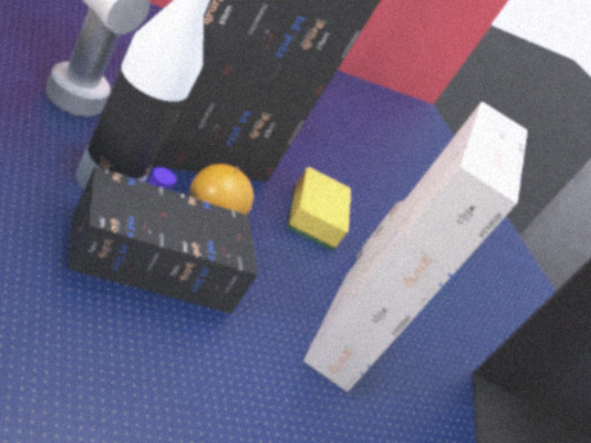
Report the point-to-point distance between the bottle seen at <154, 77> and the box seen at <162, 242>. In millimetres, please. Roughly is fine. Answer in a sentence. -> The 3D distance between the bottle seen at <154, 77> and the box seen at <162, 242> comes to 165 mm.
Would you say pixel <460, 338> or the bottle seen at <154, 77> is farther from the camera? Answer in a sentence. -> Between pixel <460, 338> and the bottle seen at <154, 77>, the object deeper in the scene is pixel <460, 338>.
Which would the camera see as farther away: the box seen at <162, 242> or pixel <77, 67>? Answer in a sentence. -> Checking the box seen at <162, 242> against pixel <77, 67>, the farther from the camera turns out to be pixel <77, 67>.
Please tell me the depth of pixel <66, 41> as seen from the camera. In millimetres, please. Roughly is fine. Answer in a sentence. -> The image puts pixel <66, 41> at a depth of 1041 mm.
